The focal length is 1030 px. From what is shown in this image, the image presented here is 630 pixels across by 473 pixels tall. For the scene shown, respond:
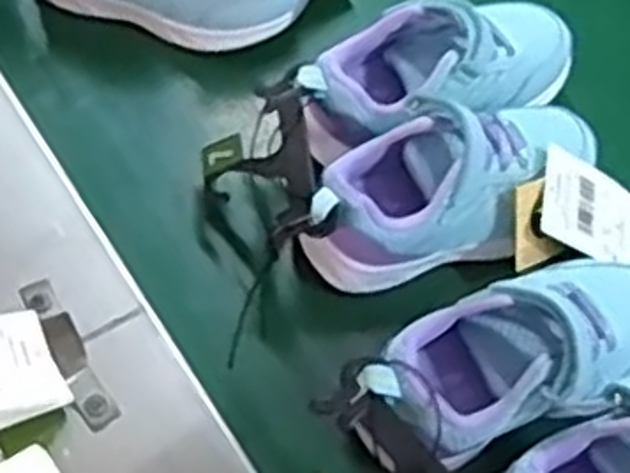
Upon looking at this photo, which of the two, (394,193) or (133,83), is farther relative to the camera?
(133,83)

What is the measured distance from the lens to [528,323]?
0.494 meters

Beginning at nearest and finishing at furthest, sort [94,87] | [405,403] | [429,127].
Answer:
[405,403]
[429,127]
[94,87]

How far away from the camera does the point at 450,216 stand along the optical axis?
506mm

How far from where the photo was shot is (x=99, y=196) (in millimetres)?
542

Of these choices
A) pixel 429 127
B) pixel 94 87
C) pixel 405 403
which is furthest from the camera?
pixel 94 87

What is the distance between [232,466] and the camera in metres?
0.459

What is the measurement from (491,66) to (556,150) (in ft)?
0.197

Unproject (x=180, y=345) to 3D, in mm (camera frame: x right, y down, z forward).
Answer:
(-65, 52, 494)

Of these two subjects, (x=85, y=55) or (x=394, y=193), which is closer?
(x=394, y=193)

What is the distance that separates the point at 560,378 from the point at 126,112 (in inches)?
11.18

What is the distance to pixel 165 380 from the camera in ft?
1.550

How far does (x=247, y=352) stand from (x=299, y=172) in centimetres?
9.3

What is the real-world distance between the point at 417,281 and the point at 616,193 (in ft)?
0.387

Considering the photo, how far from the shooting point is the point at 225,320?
20.49 inches

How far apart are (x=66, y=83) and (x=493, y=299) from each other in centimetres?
27.5

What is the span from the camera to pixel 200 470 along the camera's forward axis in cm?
45.6

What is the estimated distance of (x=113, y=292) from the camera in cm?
49.0

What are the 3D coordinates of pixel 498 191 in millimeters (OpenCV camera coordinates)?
(90, -22, 520)

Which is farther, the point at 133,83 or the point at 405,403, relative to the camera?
the point at 133,83

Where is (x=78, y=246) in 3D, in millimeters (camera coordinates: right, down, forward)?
(-116, 5, 498)

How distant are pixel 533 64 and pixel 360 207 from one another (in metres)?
0.160

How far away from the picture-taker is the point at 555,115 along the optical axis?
0.564 metres
